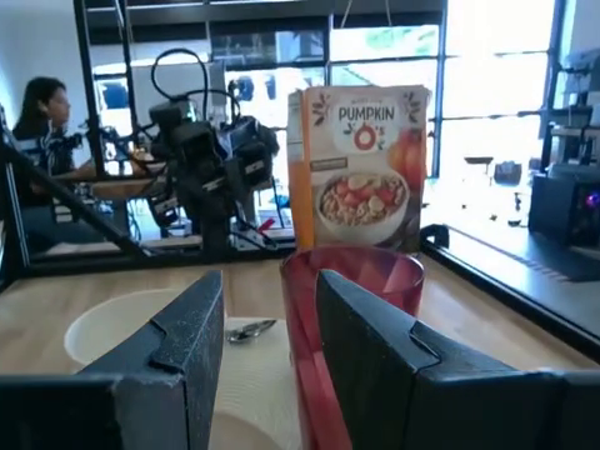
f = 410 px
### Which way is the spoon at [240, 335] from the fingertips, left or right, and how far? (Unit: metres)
Laterally, the spoon at [240, 335] lies away from the gripper tips by 0.015 metres left.

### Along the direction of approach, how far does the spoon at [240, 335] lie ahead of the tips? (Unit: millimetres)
Along the gripper's pointing direction, the spoon at [240, 335] lies ahead of the fingertips by 319 millimetres.

